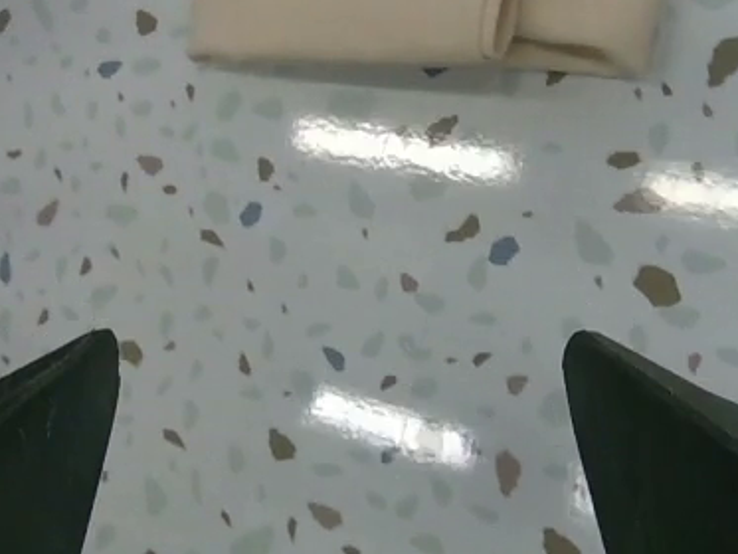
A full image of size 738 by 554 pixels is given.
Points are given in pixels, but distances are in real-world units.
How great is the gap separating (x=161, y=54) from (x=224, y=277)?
0.144m

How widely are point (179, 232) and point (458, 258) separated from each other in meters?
0.173

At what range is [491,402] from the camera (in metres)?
0.374

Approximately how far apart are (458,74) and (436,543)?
23.1 centimetres

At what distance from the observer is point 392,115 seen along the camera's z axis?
40.0 cm

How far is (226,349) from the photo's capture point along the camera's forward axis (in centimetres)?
43.9

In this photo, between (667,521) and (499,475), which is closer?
(667,521)

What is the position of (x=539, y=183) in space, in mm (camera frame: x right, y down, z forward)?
(80, -44, 367)

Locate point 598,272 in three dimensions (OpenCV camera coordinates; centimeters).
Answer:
(10.4, -0.2, 35.5)

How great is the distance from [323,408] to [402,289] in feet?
0.252

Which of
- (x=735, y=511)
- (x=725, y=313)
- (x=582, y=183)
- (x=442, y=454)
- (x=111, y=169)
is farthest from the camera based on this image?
(x=111, y=169)

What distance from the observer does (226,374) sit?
1.439ft

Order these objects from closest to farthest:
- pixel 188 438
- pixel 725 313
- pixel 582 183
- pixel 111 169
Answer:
pixel 725 313
pixel 582 183
pixel 188 438
pixel 111 169

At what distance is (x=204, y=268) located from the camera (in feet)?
1.468

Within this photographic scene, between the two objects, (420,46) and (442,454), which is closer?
(420,46)

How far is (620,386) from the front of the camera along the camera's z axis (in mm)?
122

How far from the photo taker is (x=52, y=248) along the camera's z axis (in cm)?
49.9

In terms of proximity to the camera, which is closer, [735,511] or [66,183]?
[735,511]

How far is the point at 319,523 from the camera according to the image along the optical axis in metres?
0.411

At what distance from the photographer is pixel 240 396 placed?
434 millimetres

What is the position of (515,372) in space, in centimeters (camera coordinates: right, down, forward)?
(6.8, 4.5, 36.9)

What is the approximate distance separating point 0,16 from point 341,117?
0.284 m

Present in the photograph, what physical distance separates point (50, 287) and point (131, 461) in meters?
0.127
